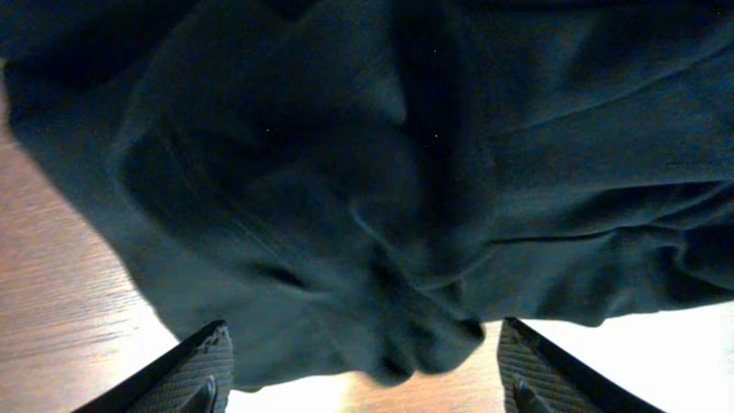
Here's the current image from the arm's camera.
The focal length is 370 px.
<question>How far ahead of the fingertips, along the gripper's axis, is the large plain black fabric garment at (373, 173)? Answer in centimetres. Answer in JSON.</question>
<answer>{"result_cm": 6.5}</answer>
<question>The large plain black fabric garment at (373, 173): lateral and vertical shift needed to align the TCP? Answer in centimetres. Answer in JSON. Positive means right and down.</question>
<answer>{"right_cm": 0.3, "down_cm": -2.0}</answer>
